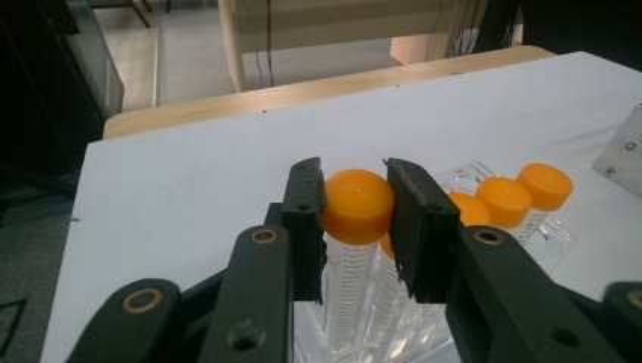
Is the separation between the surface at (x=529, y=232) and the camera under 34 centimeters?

yes

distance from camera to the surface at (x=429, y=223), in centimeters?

8

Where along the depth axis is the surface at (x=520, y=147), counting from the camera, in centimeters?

37

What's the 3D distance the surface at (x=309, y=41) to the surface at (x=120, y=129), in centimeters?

132

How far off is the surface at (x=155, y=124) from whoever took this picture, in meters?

0.43

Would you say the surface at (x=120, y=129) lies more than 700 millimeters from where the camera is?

no

